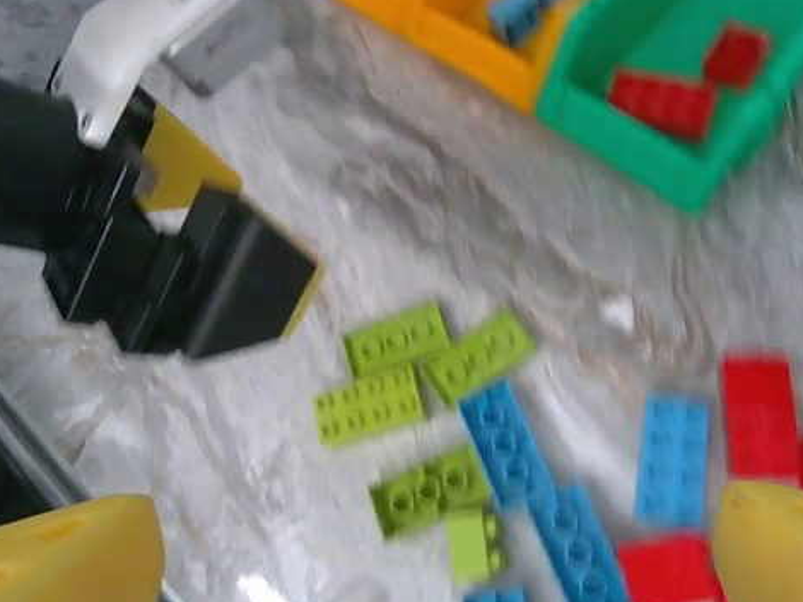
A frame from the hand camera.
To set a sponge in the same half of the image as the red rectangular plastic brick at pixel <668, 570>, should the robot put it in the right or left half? right
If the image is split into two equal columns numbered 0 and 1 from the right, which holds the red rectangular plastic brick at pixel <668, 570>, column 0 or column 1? column 0
